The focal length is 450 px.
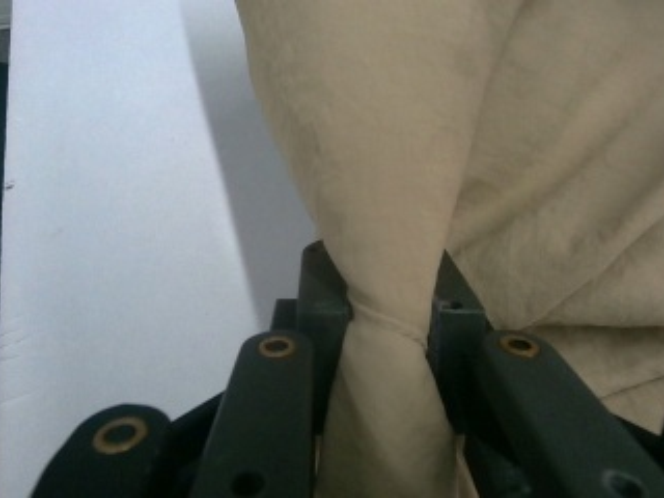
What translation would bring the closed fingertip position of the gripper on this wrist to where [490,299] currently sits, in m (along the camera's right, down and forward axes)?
(0.029, 0.006, -0.007)

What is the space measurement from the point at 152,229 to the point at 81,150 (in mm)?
39

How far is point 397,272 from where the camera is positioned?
80 millimetres

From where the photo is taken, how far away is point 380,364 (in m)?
0.073

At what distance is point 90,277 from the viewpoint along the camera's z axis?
130 mm

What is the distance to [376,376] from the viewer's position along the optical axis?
0.073 meters

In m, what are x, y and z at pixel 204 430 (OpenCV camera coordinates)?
(-0.019, 0.027, 0.068)

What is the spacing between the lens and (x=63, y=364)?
120 mm

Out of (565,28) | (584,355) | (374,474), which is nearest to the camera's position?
(374,474)

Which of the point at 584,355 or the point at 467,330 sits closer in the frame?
the point at 467,330

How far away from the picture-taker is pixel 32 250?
132 mm

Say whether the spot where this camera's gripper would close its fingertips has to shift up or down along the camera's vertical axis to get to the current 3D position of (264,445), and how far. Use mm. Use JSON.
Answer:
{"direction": "down", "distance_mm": 17}

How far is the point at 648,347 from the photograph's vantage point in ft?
0.330

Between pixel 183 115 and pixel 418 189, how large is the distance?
4.08 inches

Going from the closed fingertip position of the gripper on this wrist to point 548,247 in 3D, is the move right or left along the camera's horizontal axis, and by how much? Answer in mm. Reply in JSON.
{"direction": "right", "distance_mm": 41}

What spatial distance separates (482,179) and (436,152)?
35mm

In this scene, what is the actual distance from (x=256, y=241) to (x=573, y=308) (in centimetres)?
8.6

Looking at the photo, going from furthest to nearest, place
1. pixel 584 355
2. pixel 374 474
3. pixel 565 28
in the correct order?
pixel 565 28, pixel 584 355, pixel 374 474

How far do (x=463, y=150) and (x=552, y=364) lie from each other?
0.042 m

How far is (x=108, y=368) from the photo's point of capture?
120mm

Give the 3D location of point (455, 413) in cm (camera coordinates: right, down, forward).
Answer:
(2.1, 2.8, 7.8)

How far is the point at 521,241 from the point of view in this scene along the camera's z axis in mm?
106

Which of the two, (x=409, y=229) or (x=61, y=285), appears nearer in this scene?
(x=409, y=229)

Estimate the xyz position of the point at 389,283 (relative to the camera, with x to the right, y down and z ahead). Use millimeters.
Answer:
(10, 6, 79)

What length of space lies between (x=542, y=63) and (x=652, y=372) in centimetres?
8.1

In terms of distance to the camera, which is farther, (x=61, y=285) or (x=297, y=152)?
(x=61, y=285)

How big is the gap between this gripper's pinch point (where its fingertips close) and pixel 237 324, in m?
0.040
